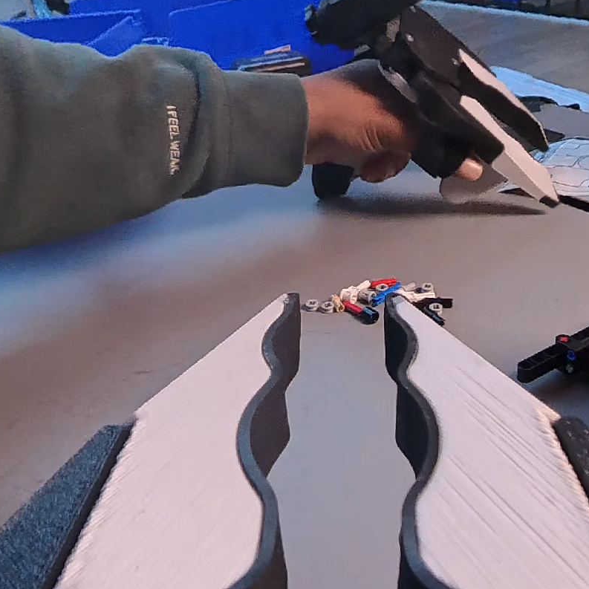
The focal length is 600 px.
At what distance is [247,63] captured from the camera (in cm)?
61.7

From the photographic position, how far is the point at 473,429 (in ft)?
0.295

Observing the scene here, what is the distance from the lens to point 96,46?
1.820 ft

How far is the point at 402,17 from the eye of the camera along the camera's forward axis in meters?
0.380

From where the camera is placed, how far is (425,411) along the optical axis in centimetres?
9.6

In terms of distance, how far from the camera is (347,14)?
370 mm

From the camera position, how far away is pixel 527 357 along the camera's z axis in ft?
0.961
